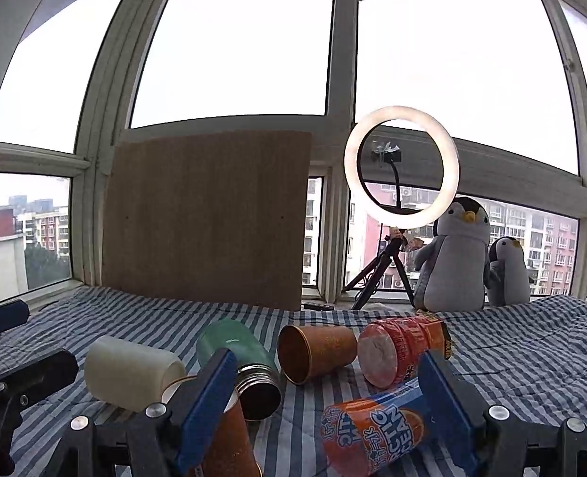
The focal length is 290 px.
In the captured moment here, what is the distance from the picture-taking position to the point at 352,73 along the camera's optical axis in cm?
66.4

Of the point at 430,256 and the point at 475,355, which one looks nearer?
the point at 475,355

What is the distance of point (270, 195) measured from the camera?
64.2 centimetres

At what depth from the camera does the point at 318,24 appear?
2.235 feet

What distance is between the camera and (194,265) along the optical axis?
64.8cm

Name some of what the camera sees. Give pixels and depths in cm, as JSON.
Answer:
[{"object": "orange soda bottle", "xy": [376, 433], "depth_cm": 16.0}, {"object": "red bottle", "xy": [400, 350], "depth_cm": 28.1}, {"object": "bedspread", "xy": [560, 372], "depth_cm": 26.1}]

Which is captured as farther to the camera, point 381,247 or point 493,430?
point 381,247

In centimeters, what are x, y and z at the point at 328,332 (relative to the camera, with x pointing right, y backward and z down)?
(4.2, -34.0, 11.4)

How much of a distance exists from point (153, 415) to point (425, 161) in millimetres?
698

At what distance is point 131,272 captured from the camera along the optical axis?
0.665 metres

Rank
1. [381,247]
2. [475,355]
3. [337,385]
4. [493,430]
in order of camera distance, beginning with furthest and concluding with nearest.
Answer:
[381,247]
[475,355]
[337,385]
[493,430]

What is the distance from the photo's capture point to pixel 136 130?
2.368 feet

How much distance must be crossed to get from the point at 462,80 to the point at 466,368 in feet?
2.597

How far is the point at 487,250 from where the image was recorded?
593mm

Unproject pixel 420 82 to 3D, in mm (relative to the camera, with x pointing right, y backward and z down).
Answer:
(337, -679, -452)

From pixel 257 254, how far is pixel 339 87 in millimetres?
464

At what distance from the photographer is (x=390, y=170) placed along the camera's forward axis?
622 mm

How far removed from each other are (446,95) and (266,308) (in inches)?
29.42
